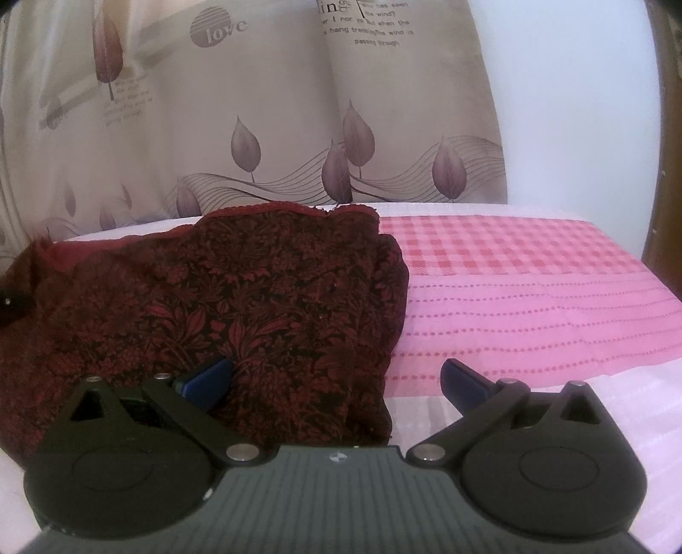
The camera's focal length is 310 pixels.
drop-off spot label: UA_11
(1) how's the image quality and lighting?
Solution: it's fairly bright but a bit soft and hazy, with the background washed out.
(2) The spot at 497,395 from the white wall at 576,107, distance (cm)? Leave out the unit.
Solution: 55.8
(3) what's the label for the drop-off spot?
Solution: it's UA_11
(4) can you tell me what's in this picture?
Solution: a gripper is in front of a heap of dark red and black floral fabric on a pink and white sheet, with a leaf-print curtain and a white wall behind.
(5) Give me the range from the camera to the white wall at 576,107. Measure in cm. Leave out the unit.
Solution: 35.7
(6) Is the spot at 397,204 at less than 80 centimetres from the camera? Yes or no?
Solution: yes
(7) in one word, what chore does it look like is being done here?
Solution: folding
(8) Can you see whether the spot at 104,134 or the spot at 486,228 is farther from the camera?
Solution: spot at 104,134
